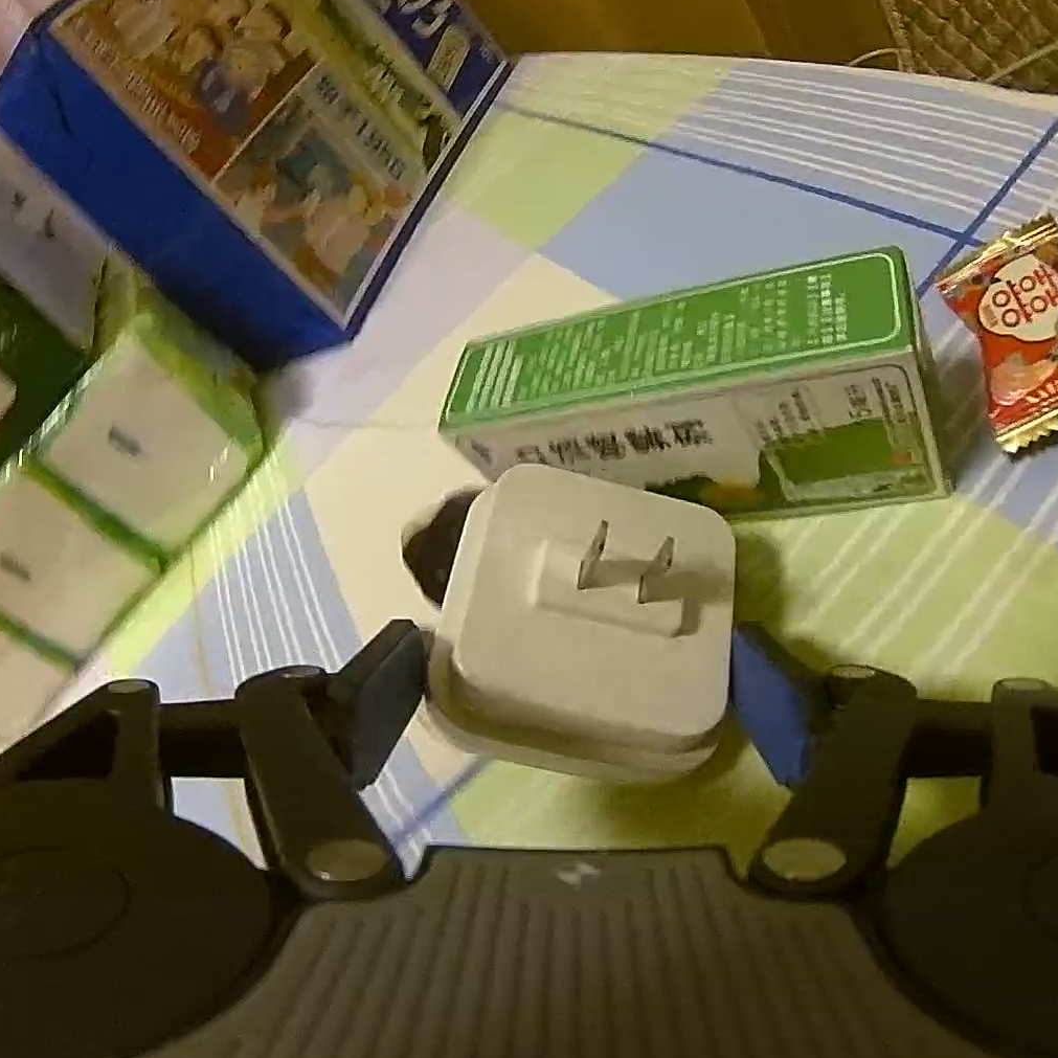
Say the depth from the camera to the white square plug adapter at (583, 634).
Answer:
Approx. 13.7 centimeters.
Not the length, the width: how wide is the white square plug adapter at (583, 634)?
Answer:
Approx. 5.3 centimeters.
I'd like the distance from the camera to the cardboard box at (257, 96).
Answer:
Approx. 34.7 centimeters.
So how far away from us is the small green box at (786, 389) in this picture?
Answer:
Approx. 15.5 centimeters.
